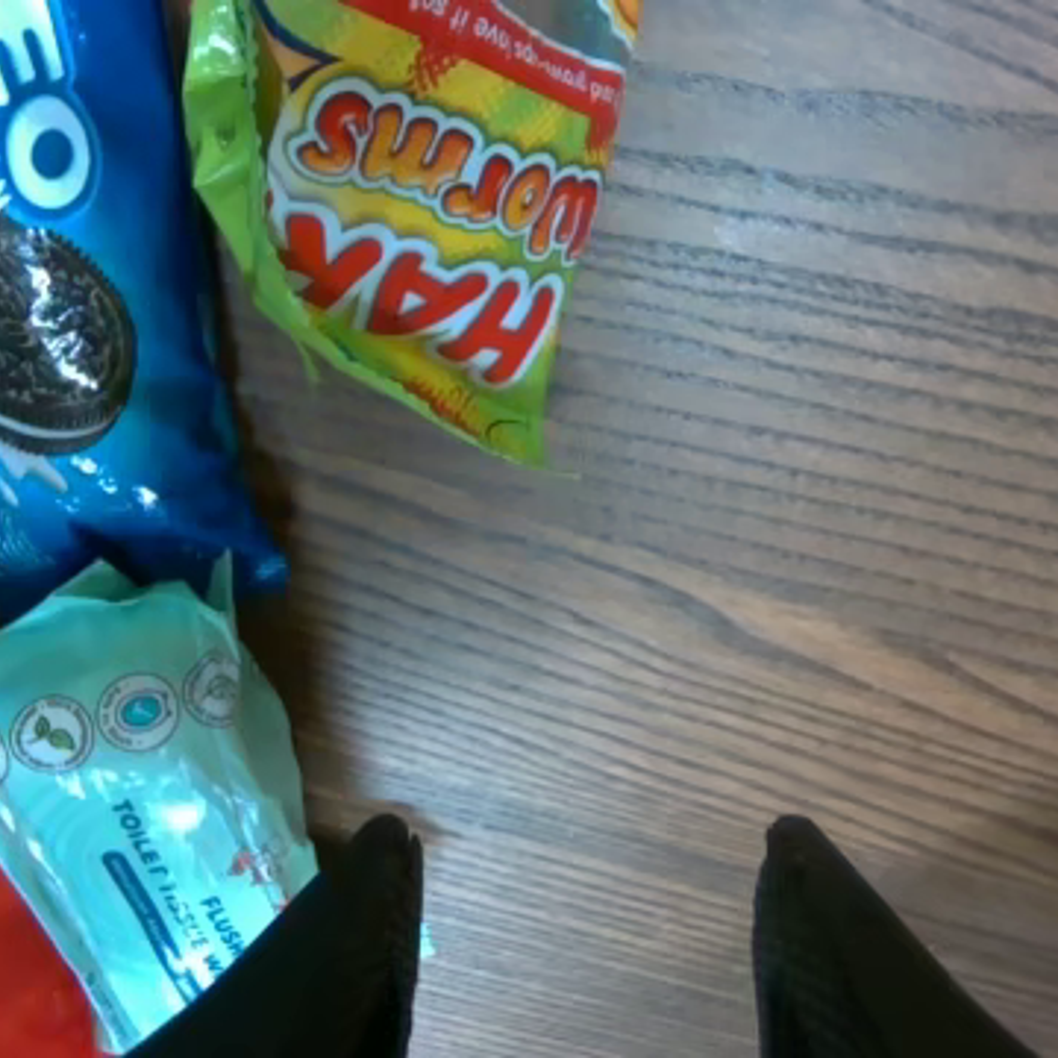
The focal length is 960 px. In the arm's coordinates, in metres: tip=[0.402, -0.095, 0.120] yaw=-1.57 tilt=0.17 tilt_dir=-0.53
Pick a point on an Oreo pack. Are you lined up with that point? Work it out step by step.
Oreo pack: at (27, 83)
Spot straight below the gripper: (524, 510)
Offset right in the picture: about -0.080 m
Offset up in the picture: about 0.082 m
Picture right, in the arm's axes = (cos(yaw), sin(yaw)) = (cos(-1.57), sin(-1.57)) = (0.001, -1.000)
Picture up, in the arm's axes = (-sin(yaw), cos(yaw)) = (1.000, 0.001)
Move = offset right * picture right + offset up * picture up = -0.080 * (0.001, -1.000) + 0.082 * (1.000, 0.001) = (0.082, 0.080) m
Target = tip + move = (0.402, -0.095) + (0.082, 0.080) = (0.484, -0.015) m
Distance to move = sqrt(0.082^2 + 0.080^2) = 0.115 m
Lined up (within 0.02 m)? 0.115 >= 0.02, so no
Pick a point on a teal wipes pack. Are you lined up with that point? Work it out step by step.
Teal wipes pack: at (107, 715)
Spot straight below the gripper: (524, 510)
Offset right in the picture: about -0.078 m
Offset up in the picture: about -0.025 m
Picture right, in the arm's axes = (cos(yaw), sin(yaw)) = (cos(-1.57), sin(-1.57)) = (0.001, -1.000)
Picture up, in the arm's axes = (-sin(yaw), cos(yaw)) = (1.000, 0.001)
Move = offset right * picture right + offset up * picture up = -0.078 * (0.001, -1.000) + (-0.025) * (1.000, 0.001) = (-0.025, 0.078) m
Target = tip + move = (0.402, -0.095) + (-0.025, 0.078) = (0.377, -0.017) m
Distance to move = sqrt((-0.025)^2 + 0.078^2) = 0.082 m
Lined up (within 0.02 m)? 0.082 >= 0.02, so no
